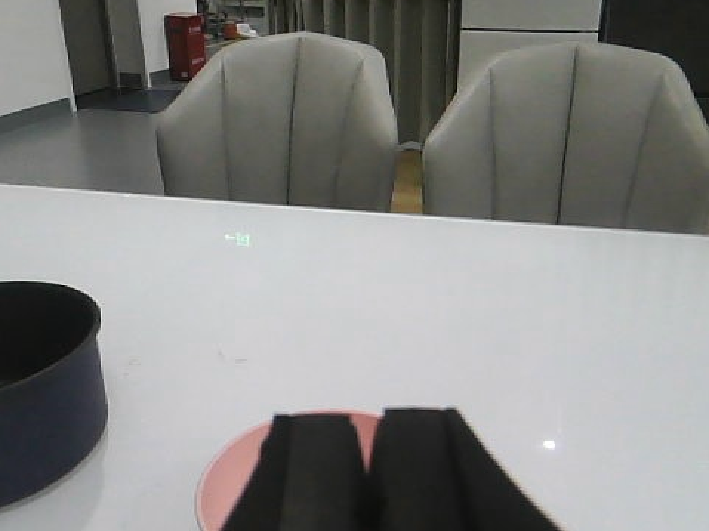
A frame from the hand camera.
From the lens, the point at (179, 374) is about 23.5 in away.
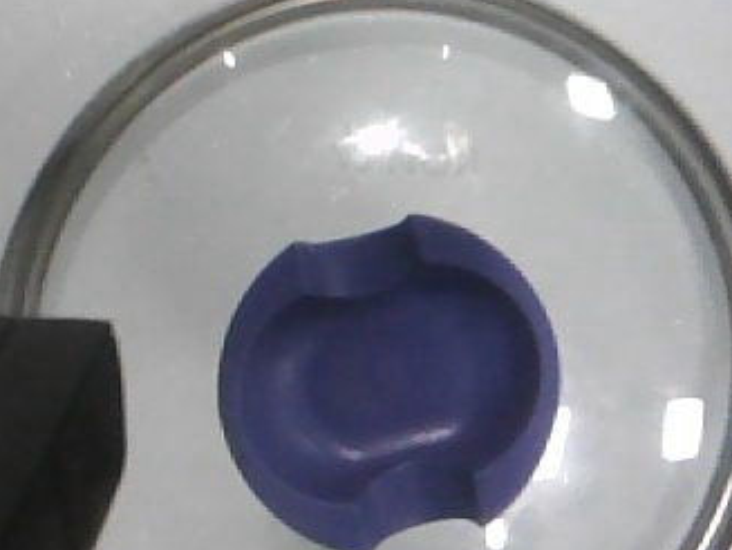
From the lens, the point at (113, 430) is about 4.1 in away.
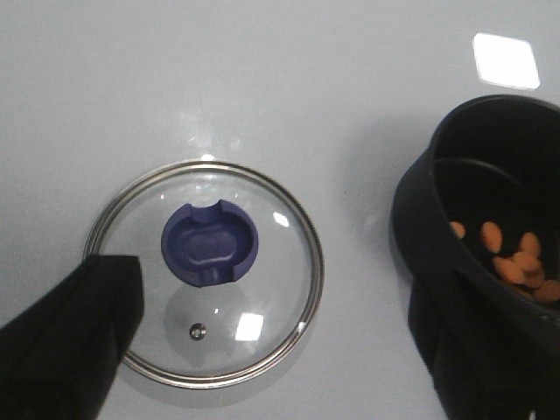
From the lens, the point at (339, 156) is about 15.2 in away.
